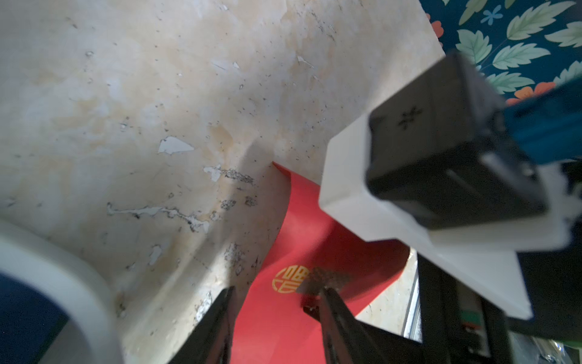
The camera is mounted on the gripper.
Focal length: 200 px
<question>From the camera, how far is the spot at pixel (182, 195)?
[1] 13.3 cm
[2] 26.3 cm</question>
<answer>[1] 13.3 cm</answer>
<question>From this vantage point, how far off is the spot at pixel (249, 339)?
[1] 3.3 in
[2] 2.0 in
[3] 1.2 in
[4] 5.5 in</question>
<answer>[4] 5.5 in</answer>
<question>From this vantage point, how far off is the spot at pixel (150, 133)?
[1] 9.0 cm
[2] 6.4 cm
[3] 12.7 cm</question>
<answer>[3] 12.7 cm</answer>
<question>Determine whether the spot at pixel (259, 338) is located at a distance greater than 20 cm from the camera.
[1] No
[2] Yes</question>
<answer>[1] No</answer>
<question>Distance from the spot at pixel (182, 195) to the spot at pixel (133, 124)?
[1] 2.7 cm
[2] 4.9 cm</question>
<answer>[2] 4.9 cm</answer>
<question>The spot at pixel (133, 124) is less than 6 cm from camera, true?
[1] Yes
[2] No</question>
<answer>[2] No</answer>
